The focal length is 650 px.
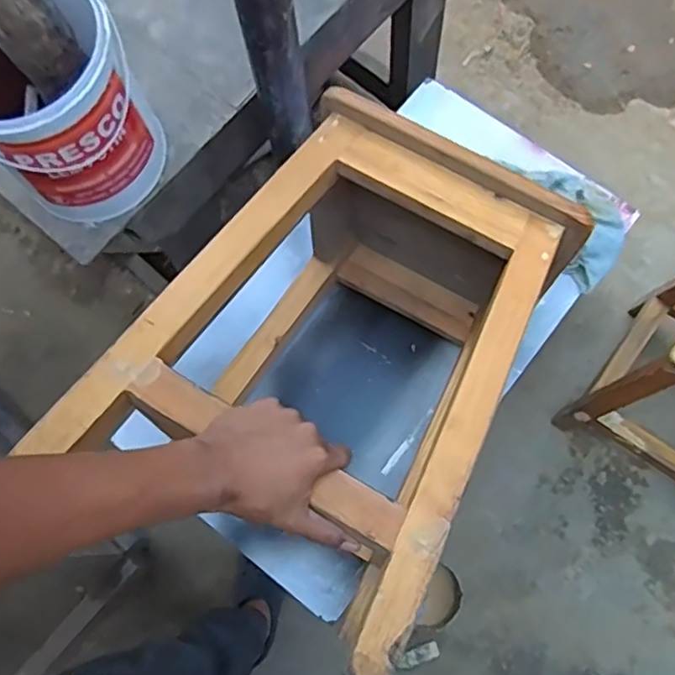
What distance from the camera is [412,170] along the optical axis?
63.2cm

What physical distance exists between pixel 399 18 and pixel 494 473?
880 mm

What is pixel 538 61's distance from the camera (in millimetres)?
1734

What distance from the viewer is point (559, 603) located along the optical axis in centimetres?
124.3

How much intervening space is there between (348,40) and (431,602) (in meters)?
0.946

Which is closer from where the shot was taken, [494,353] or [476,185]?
[494,353]

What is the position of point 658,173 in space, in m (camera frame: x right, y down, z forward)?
(0.777, -0.393, 1.605)

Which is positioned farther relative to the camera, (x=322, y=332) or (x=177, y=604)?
(x=177, y=604)

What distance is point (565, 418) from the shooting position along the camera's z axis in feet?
4.471

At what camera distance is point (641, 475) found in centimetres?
131.9

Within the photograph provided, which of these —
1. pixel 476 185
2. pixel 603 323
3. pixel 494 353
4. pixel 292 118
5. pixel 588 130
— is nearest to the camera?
pixel 494 353

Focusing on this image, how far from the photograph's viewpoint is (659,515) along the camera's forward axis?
1296 millimetres

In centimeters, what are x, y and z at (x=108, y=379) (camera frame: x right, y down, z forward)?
(-18.8, 3.5, 52.6)

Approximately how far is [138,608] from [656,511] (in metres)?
1.046

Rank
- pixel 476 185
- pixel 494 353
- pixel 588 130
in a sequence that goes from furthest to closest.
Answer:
pixel 588 130
pixel 476 185
pixel 494 353

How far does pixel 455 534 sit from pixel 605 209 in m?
0.721

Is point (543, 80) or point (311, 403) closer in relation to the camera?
point (311, 403)

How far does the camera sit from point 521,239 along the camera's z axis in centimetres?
61.0

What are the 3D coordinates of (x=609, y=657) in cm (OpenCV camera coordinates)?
(52.9, 62.3, 122.0)

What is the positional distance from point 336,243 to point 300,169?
0.758 feet

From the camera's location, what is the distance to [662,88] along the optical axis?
1.702 meters

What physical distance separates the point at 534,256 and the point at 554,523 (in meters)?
0.867

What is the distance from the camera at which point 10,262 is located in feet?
5.163
